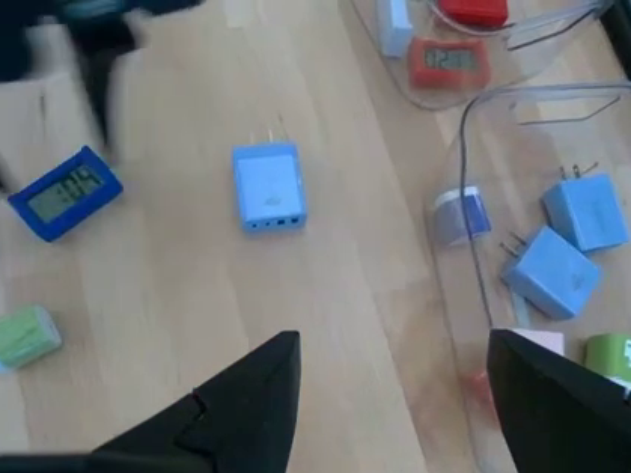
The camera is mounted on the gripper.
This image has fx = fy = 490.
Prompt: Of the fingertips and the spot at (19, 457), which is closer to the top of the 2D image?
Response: The fingertips are closer to the top edge than the spot at (19, 457).

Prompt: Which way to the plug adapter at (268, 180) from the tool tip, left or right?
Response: For the plug adapter at (268, 180), it's left.

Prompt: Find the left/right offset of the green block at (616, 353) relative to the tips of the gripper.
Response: It's 17.1 cm to the right.

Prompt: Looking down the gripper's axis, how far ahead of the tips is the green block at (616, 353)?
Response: Estimated 20.0 cm.

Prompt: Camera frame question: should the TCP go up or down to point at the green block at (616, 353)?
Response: The answer is down.

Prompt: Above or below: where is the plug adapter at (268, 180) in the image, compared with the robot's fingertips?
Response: In the image, the plug adapter at (268, 180) is above the robot's fingertips.

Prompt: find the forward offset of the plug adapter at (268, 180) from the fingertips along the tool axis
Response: Something like 24.5 cm.

